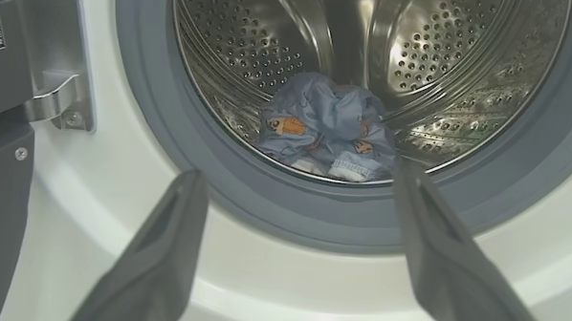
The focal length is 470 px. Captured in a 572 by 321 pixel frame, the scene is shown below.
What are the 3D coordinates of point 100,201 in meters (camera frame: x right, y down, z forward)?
(-0.132, 0.029, 0.345)

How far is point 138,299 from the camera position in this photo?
0.077 metres

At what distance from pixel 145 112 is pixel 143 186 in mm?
61

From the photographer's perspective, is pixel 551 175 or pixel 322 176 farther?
pixel 322 176

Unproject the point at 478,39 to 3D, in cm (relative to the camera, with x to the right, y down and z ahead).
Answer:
(26.5, -16.5, 61.1)

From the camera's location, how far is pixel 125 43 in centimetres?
28.1

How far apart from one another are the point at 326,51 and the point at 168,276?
1.889 feet

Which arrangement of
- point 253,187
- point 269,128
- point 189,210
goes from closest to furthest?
point 189,210 → point 253,187 → point 269,128

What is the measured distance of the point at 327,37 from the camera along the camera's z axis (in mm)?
622

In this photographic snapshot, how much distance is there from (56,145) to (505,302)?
316 millimetres

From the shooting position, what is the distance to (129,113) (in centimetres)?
31.0

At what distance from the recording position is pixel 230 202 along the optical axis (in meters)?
0.345

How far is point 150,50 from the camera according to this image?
284 mm

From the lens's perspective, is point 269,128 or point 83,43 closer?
point 83,43

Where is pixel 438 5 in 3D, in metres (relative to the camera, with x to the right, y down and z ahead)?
(0.204, -0.207, 0.596)

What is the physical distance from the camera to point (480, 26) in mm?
605

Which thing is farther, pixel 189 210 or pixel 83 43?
pixel 83 43

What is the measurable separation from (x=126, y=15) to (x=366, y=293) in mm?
283

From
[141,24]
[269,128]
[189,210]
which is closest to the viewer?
[189,210]

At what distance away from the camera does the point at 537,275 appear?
37.4 cm

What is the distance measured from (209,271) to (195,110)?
135 mm

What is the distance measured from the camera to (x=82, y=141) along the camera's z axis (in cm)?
32.1

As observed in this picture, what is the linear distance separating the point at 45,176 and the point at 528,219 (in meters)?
0.353
